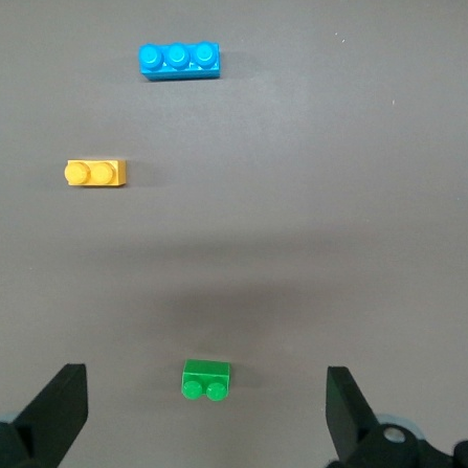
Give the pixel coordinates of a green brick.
(207, 379)
